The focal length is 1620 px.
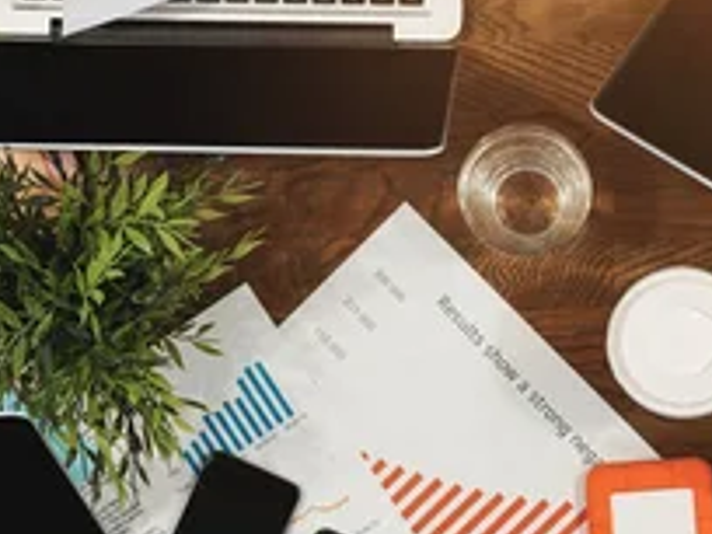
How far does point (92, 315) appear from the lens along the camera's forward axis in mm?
1201

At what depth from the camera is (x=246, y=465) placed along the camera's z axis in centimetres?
136

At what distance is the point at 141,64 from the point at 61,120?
8cm

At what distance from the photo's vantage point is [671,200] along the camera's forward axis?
1.35 m

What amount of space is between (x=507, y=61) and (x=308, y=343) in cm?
29

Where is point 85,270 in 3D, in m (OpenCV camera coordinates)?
(-0.20, 0.00, 1.20)

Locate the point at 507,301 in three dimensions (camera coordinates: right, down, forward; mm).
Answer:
(128, 29, 1356)

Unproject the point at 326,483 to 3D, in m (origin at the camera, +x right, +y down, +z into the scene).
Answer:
(-0.02, 0.18, 1.36)

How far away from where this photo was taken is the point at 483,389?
4.44ft

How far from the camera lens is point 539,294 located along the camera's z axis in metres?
1.35

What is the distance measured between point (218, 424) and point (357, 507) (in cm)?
14

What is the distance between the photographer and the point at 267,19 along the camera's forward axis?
1.33 metres

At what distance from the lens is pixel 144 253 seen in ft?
4.02

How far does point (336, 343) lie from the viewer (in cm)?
137

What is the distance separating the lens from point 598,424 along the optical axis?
1338 mm

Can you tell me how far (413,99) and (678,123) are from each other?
0.71ft

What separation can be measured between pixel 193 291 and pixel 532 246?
285mm

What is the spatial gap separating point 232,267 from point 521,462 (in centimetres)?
29
